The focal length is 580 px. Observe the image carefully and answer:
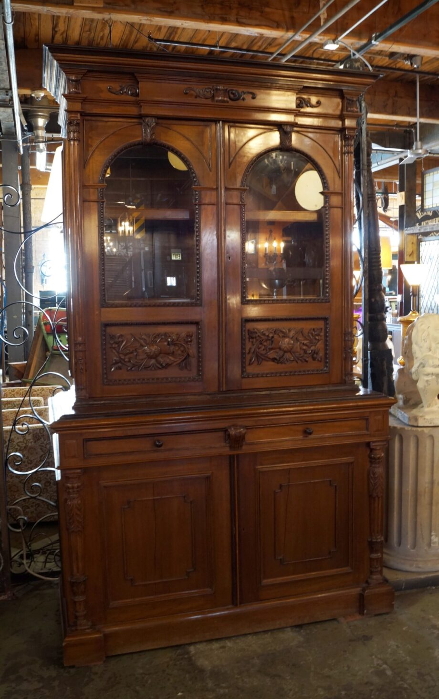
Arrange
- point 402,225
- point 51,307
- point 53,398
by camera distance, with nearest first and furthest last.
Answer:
point 53,398
point 51,307
point 402,225

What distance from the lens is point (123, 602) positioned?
2170 mm

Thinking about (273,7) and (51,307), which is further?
(51,307)

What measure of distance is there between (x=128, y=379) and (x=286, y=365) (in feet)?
2.12

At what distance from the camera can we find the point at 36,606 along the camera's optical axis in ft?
8.13

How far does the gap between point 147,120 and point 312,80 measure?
26.9 inches

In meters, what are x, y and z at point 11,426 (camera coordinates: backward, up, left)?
(-3.47, -0.46, 1.25)

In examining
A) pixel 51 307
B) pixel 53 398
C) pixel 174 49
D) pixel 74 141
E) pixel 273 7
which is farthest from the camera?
pixel 51 307

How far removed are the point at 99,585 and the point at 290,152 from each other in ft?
6.03

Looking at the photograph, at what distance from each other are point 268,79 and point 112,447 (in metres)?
1.52

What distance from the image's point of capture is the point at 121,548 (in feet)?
7.10

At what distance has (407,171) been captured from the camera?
25.4 ft

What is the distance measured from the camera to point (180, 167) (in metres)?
2.23

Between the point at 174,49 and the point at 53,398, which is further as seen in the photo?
the point at 174,49

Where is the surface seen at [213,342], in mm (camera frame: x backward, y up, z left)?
(-2287, 26, 24)

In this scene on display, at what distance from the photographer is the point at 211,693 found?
1.96 meters

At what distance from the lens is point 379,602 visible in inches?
95.0

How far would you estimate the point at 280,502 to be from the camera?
231cm

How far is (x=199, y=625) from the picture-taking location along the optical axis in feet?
7.33

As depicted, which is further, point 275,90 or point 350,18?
point 350,18

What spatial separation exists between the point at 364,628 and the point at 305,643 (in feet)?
0.89

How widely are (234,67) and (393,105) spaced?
405cm

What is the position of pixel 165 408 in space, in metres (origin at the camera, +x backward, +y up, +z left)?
(-2.18, -0.22, 0.20)
